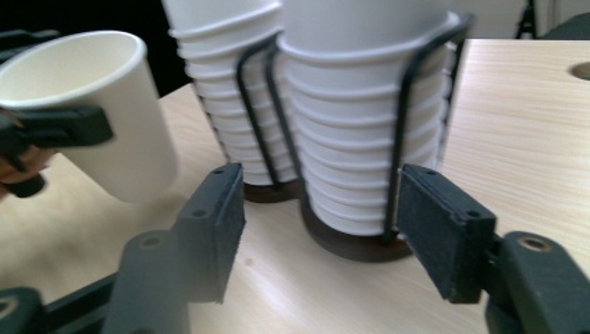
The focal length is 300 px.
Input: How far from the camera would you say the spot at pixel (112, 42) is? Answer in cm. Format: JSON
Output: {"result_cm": 22.0}
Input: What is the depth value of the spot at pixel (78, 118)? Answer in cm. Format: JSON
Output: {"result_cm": 16.1}
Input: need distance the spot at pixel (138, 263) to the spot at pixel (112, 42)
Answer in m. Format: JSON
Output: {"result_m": 0.217}
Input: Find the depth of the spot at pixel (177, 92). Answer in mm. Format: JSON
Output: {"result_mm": 539}
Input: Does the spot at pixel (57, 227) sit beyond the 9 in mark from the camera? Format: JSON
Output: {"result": true}
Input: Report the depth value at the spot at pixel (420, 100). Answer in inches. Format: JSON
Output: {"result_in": 5.5}
